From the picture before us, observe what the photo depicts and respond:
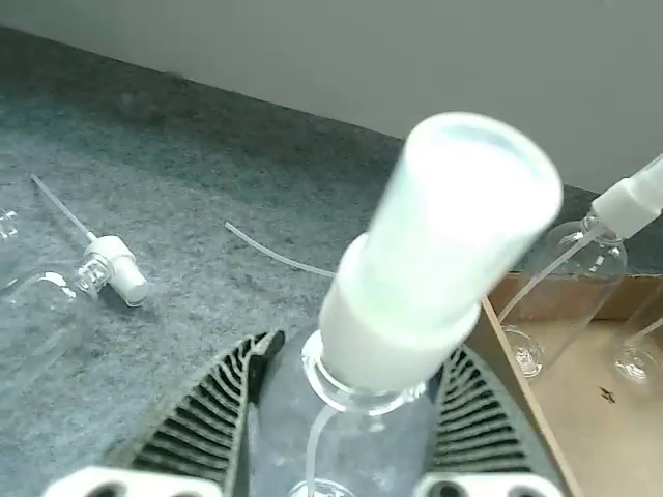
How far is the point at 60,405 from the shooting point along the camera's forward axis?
217 millimetres

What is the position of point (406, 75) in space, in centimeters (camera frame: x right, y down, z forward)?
(5.8, -16.0, 43.0)

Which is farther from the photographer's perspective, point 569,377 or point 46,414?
point 569,377

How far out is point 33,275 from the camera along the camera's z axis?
267 mm

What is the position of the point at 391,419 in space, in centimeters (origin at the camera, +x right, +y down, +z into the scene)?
(1.0, 3.6, 9.8)

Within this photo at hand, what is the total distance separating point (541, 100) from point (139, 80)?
37.9 centimetres

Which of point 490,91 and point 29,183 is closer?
point 29,183

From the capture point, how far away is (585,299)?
0.234 meters

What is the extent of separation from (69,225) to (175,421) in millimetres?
262

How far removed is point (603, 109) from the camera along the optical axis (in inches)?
15.97

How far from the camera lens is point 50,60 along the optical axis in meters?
0.457

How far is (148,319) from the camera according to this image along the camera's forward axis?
10.23 inches

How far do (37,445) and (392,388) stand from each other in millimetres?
189

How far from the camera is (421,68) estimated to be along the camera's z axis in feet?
1.388

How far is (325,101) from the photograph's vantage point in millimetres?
465

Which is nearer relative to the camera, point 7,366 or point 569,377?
point 7,366

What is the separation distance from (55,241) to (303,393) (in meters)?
0.255
